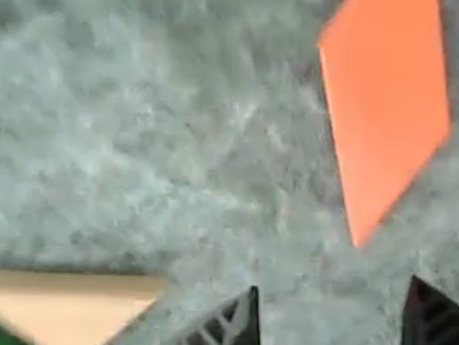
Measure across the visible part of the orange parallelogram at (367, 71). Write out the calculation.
Physical size ~ 2.7 cm
Edges: (321, 76), (445, 65)
Size in the image = sqrt((445 - 321)**2 + (76 - 65)**2) = 124 px
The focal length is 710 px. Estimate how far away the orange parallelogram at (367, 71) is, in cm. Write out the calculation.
Distance from the camera = focal length * physical size / size in the image = 710 * 2.7 / 124 = 15.5 cm
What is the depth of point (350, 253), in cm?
17.8
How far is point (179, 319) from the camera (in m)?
0.187
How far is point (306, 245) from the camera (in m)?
0.176
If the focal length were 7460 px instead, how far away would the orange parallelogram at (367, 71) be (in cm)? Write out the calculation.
Distance from the camera = focal length * physical size / size in the image = 7460 * 2.7 / 124 = 162.4 cm
